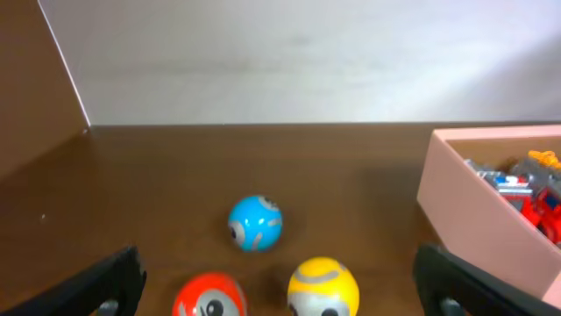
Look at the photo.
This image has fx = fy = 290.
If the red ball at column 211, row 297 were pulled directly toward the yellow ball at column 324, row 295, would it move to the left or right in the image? Right.
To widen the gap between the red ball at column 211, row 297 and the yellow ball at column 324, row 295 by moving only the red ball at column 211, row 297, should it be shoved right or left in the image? Left.
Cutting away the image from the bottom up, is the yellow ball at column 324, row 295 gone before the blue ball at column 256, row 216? Yes.
